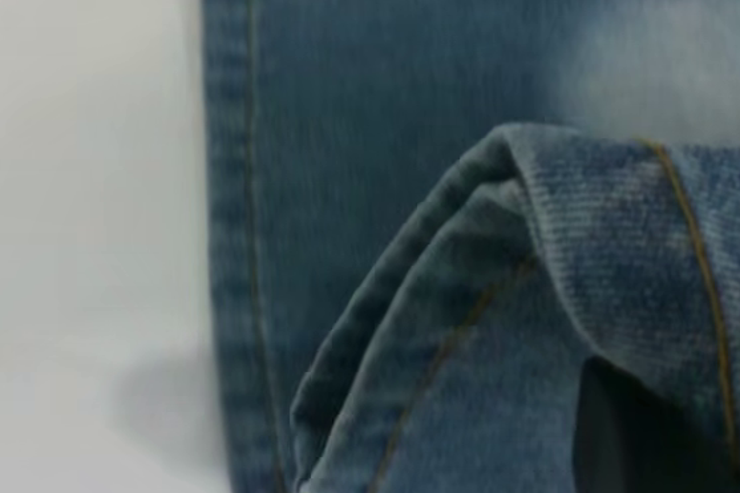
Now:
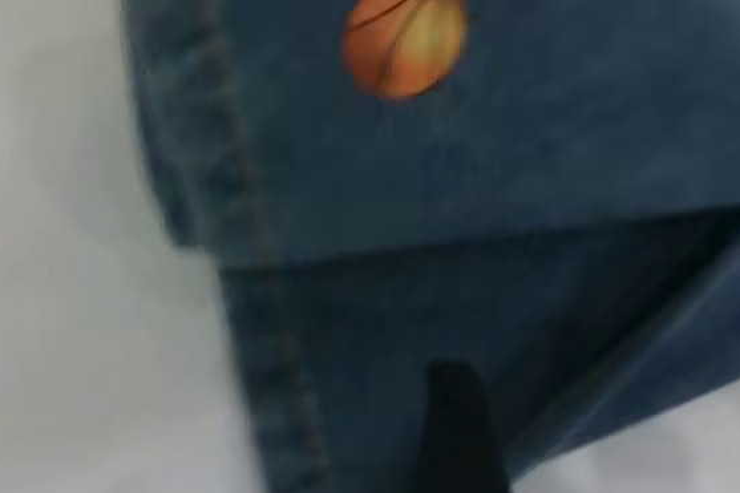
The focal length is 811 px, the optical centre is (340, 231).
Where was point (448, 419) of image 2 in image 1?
on the gripper
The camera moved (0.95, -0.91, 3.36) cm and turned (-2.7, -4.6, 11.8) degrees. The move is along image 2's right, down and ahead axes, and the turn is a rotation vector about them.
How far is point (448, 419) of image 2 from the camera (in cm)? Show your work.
Same point in image 1: it moves with the camera, so can't triangulate
Estimated depth: about 10.5 cm
